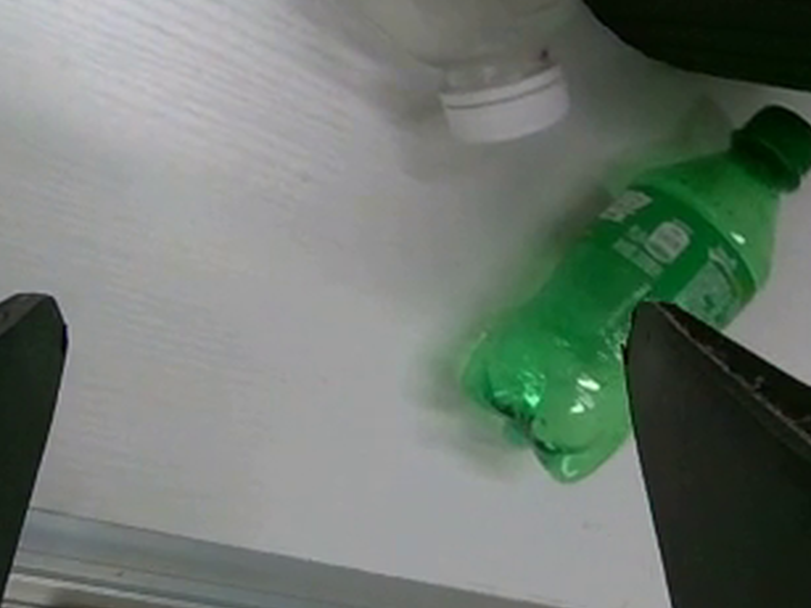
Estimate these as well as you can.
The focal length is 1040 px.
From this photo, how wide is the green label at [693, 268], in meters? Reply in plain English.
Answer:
Edge to edge, the green label at [693, 268] spans 0.028 meters.
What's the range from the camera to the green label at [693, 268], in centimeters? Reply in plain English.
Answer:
In camera coordinates, the green label at [693, 268] has a depth of 35.2 centimeters.
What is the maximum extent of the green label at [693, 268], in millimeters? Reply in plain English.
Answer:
The object referred to as the green label at [693, 268] is roughly 56 millimeters long.
